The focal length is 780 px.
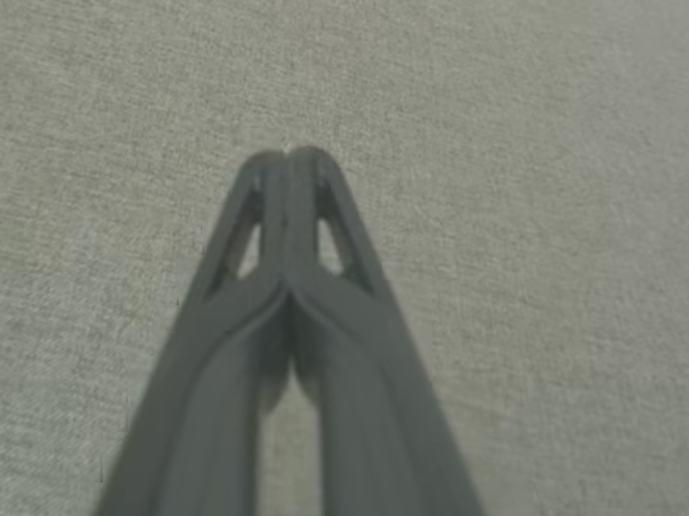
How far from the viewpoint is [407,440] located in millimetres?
69

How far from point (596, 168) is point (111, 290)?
17.7 centimetres

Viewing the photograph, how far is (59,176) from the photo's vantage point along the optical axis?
0.206 metres

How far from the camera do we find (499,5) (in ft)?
1.139

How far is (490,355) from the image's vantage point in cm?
21.8

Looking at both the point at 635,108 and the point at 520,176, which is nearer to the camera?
the point at 520,176

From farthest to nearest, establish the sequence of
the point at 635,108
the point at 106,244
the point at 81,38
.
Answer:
the point at 635,108 → the point at 81,38 → the point at 106,244

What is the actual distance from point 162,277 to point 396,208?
0.075m

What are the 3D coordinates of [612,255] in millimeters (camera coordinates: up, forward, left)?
(1, 256, -86)

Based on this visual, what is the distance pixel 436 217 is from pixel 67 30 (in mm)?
132

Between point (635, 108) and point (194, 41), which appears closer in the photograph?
point (194, 41)

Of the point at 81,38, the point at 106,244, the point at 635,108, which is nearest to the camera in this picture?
the point at 106,244

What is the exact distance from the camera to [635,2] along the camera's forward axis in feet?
1.319

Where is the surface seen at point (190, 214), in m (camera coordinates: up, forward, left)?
(0.012, 0.211, 0.042)

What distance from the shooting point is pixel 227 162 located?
227 millimetres

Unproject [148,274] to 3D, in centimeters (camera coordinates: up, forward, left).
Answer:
(-0.4, 19.6, 4.9)

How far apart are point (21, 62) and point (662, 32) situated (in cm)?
30.7

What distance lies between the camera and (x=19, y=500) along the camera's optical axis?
16.2 centimetres

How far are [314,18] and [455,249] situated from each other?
11.3 cm

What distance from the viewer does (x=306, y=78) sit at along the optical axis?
0.263 m

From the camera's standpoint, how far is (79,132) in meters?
0.216

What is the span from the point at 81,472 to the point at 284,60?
0.153 meters

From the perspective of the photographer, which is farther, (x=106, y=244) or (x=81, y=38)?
(x=81, y=38)
